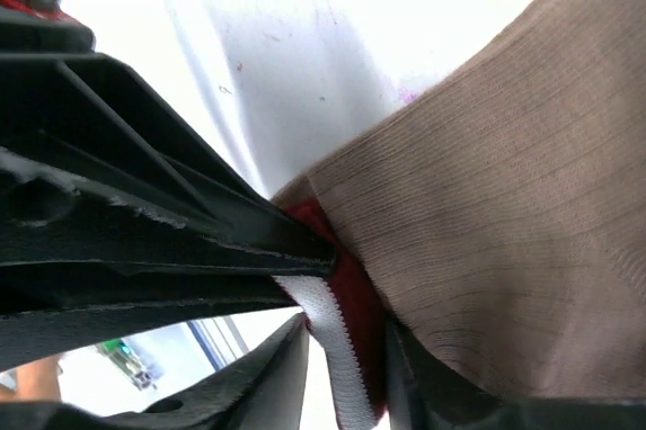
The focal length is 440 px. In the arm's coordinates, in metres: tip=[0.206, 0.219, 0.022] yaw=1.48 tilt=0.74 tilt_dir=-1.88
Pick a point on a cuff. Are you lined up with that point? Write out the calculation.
Cuff: at (350, 388)
Where the gripper would land if lowered vertically: (370, 302)
Gap right in the picture ≈ 0.016 m, ignoring height (the point only appears left of the landing spot because of the viewpoint)
Gap up in the picture ≈ -0.006 m
Picture right, in the arm's axes = (cos(yaw), sin(yaw)) = (cos(1.48), sin(1.48)) = (0.091, 0.996)
Picture up, in the arm's axes = (-sin(yaw), cos(yaw)) = (-0.996, 0.091)
Move = gap right × picture right + gap up × picture up = 0.016 × (0.091, 0.996) + (-0.006) × (-0.996, 0.091) = (0.007, 0.015) m
Target = tip + move = (0.206, 0.219) + (0.007, 0.015) = (0.213, 0.234) m
Length of the move = √(0.007² + 0.015²) = 0.017 m
Lined up (within 0.02 m)? 0.017 < 0.02, so yes
